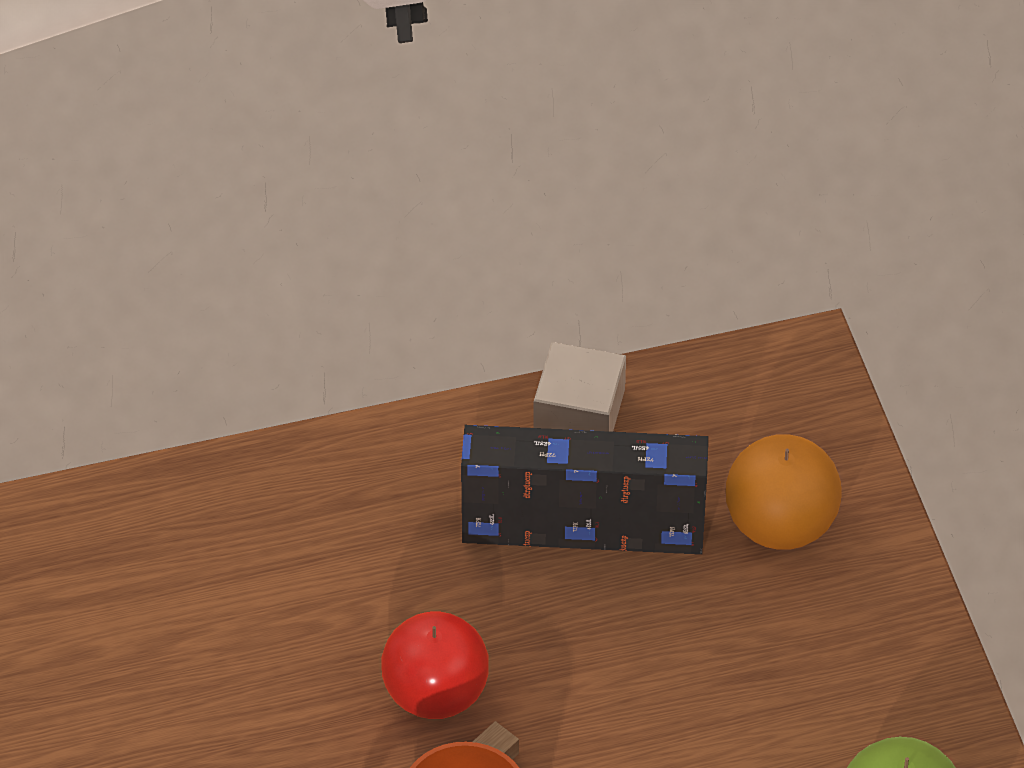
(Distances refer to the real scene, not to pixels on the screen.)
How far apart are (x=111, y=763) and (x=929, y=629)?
22.40 inches

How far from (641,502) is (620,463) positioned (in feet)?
0.120

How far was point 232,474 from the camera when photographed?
284.1cm

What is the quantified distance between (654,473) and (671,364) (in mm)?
193

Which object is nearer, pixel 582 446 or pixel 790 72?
pixel 582 446

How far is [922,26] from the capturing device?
13.355 feet

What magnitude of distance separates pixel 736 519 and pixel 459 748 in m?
0.297

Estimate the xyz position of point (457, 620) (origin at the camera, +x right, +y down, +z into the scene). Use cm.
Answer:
(-3.7, 15.9, 268.6)

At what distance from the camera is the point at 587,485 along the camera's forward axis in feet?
8.995

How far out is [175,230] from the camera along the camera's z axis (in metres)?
3.896

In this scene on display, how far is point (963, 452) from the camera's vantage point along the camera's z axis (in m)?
3.723

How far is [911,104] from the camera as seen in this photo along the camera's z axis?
157.56 inches

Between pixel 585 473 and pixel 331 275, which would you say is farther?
pixel 331 275

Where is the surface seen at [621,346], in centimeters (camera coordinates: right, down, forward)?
(10.4, -3.6, 380.4)

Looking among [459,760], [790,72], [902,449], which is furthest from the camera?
[790,72]

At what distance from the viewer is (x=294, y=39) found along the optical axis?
405.9 centimetres

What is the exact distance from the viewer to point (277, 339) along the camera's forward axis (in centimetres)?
380.9
